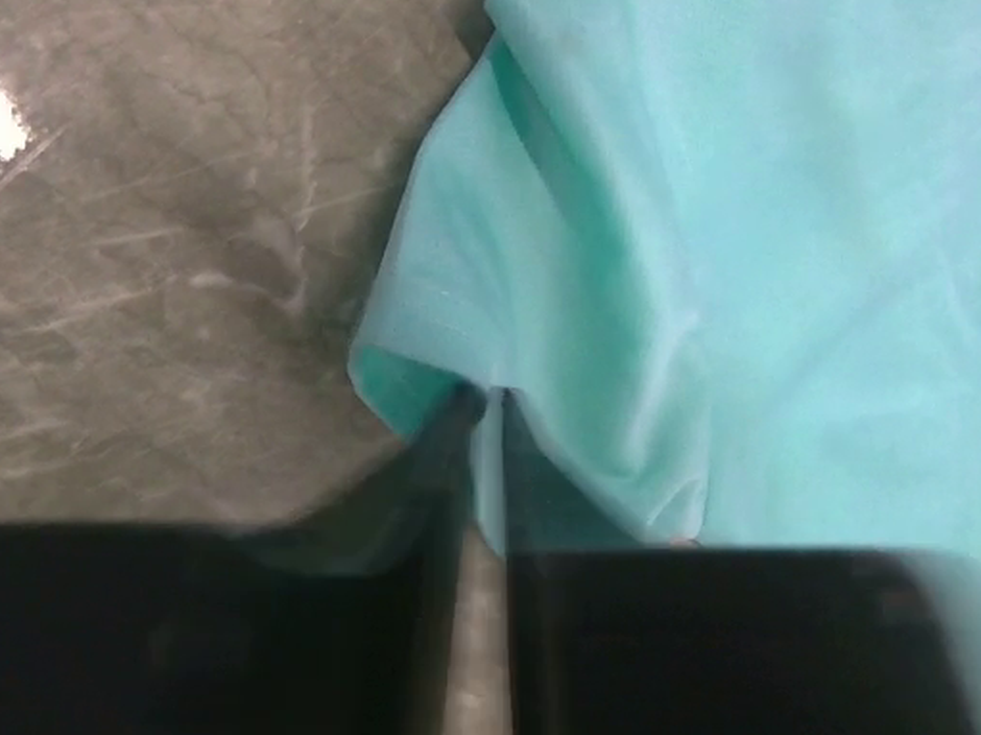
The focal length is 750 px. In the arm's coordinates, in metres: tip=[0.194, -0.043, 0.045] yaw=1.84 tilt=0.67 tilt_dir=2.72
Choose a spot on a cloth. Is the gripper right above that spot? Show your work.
Cloth: pixel (770, 194)
Where the gripper would land: (429, 345)
Offset right in the image ≈ 0.105 m
Offset up in the image ≈ 0.025 m
Image right, in the arm's axes = (cos(yaw), sin(yaw)) = (cos(1.84), sin(1.84)) = (-0.266, 0.964)
Image up, in the arm's axes = (-sin(yaw), cos(yaw)) = (-0.964, -0.266)
Move = offset right × image right + offset up × image up = 0.105 × (-0.266, 0.964) + 0.025 × (-0.964, -0.266) = (-0.052, 0.095) m
Goal = tip + move = (0.194, -0.043) + (-0.052, 0.095) = (0.142, 0.052) m
Distance to move = √((-0.052)² + 0.095²) = 0.108 m
Lined up (within 0.02 m)? 0.108 ≥ 0.02, so no
